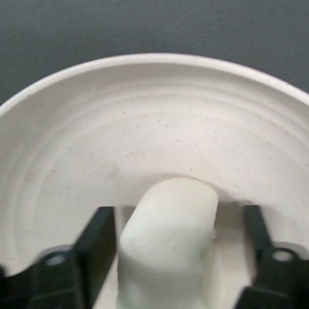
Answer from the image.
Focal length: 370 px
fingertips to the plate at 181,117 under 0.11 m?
yes
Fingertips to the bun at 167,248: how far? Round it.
4 cm
